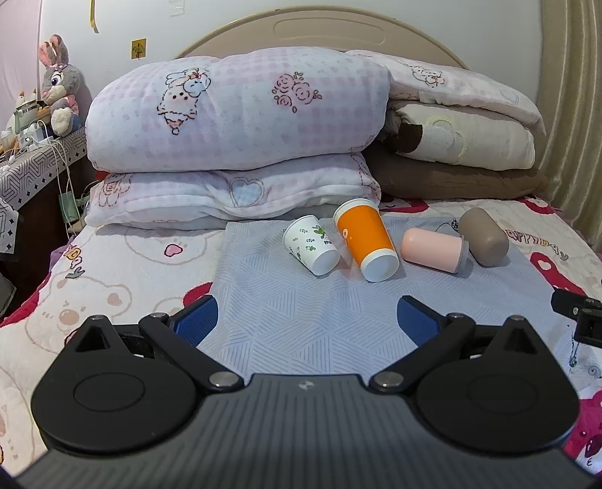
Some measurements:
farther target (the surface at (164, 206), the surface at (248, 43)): the surface at (248, 43)
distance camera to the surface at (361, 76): 461 millimeters
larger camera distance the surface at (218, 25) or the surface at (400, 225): the surface at (218, 25)
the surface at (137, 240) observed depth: 524 millimeters
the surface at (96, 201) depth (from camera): 486 millimeters
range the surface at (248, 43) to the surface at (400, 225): 812 millimeters
